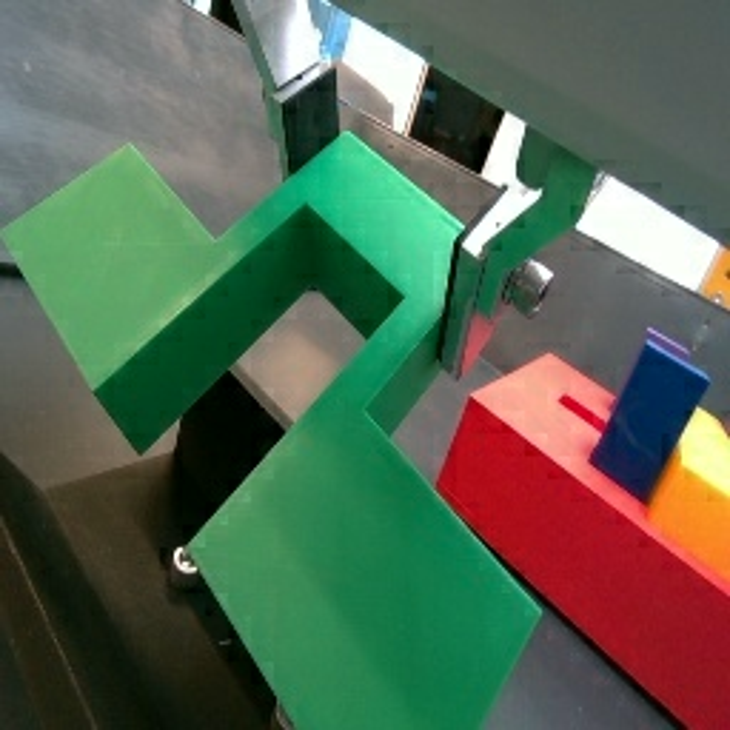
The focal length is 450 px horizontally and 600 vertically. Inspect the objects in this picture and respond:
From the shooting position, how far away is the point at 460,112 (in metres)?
3.493

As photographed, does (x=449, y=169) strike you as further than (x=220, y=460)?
Yes

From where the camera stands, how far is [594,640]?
8.57 inches

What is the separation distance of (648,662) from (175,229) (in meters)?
0.245

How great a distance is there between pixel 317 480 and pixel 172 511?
8.8cm

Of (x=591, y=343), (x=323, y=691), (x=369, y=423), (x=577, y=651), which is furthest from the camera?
(x=591, y=343)

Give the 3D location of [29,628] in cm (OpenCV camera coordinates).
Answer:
(-6.5, 3.9, 8.7)

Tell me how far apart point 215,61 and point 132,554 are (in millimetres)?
383

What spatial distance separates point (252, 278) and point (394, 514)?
0.073m

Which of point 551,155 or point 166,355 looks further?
point 166,355

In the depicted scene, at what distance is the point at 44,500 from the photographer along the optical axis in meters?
0.146

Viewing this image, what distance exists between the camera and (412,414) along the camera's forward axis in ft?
1.117

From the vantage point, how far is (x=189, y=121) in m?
0.376

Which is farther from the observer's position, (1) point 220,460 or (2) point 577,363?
(2) point 577,363

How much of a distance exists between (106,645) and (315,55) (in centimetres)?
14.3

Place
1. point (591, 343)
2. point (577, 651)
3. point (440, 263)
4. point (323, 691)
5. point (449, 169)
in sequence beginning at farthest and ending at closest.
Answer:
point (449, 169) → point (591, 343) → point (577, 651) → point (440, 263) → point (323, 691)

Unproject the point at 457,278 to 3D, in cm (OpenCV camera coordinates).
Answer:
(2.5, -1.6, 11.2)

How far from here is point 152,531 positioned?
155 millimetres

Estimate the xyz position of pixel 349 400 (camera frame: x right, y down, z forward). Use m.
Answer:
(-0.002, 0.007, 0.113)

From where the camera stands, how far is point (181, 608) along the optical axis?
0.139 m

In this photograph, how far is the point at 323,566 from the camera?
96 mm

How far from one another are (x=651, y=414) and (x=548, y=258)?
310mm

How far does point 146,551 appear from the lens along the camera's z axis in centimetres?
14.8
